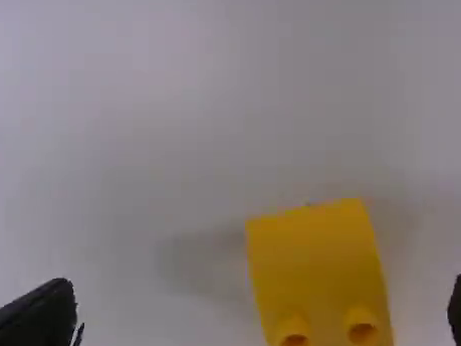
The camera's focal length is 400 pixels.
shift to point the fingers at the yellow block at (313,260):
11mm right, then 12mm up
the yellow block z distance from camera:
89mm
